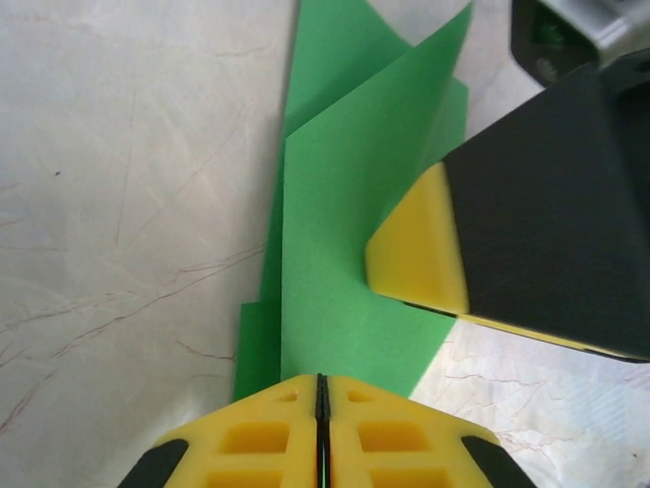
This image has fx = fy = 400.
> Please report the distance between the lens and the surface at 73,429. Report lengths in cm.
8.3 cm
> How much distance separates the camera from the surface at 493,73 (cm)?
19.4 cm
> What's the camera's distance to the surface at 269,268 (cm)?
11.3 cm
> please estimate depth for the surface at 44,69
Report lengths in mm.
80 mm
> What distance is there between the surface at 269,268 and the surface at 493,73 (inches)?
6.2 in
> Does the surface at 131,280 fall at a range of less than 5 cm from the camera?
no
